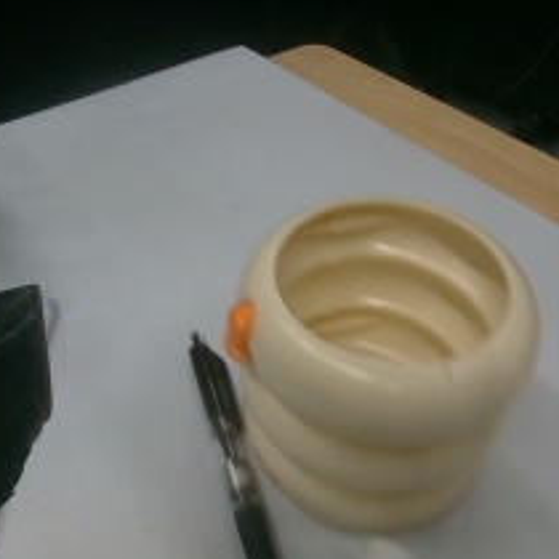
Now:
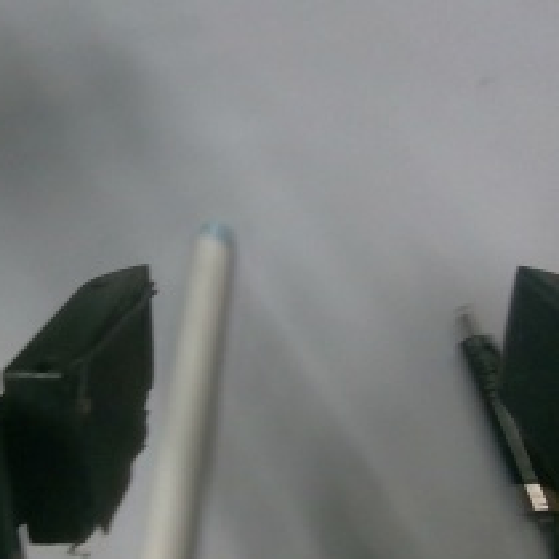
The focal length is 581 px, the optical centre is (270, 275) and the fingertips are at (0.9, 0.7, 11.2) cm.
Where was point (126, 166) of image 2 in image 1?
out of view
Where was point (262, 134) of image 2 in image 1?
[86, 247]
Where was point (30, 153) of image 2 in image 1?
out of view
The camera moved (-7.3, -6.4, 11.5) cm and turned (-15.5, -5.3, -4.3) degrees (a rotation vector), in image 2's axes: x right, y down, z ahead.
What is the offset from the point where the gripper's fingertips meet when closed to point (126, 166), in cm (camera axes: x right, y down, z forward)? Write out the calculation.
Same point in image 1: out of view, so can't triangulate
Estimated depth: about 23.1 cm
Right of the camera = (x - centre x) * depth / focal length = (126 - 270) * 23.1 / 581 = -5.7 cm
Down from the camera = (y - centre y) * depth / focal length = (166 - 275) * 23.1 / 581 = -4.3 cm
Offset = (right, down, depth) - fingertips = (-5.7, -4.3, 23.1) - (0.9, 0.7, 11.2) = (-6.6, -5.0, 11.9) cm
Would the fingertips close on that exact spot? no
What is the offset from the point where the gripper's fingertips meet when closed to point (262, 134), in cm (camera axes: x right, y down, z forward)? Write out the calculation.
Same point in image 1: (86, 247)
Lens distortion: small
Without the rotation = (86, 247) rotated by (15.5, 5.3, 4.3) degrees = (144, 74)
Shift in x = 144 - 262 = -118 px
Pixels from centre = 144 - 270 = -126 px
Depth = (focal length * move right - pixels from centre * move ahead) / shift = (581 * (-7.3) - (-126) * 11.5) / (-118) = (-4241.3 - (-1449)) / (-118) = -2792.3 / (-118) = 23.7 cm
Right of the camera = (x - centre x) * depth / focal length = (262 - 270) * 23.7 / 581 = -0.3 cm
Down from the camera = (y - centre y) * depth / focal length = (134 - 275) * 23.7 / 581 = -5.8 cm
Offset = (right, down, depth) - fingertips = (-0.3, -5.8, 23.7) - (0.9, 0.7, 11.2) = (-1.2, -6.5, 12.5) cm
Would the fingertips close on that exact spot? no
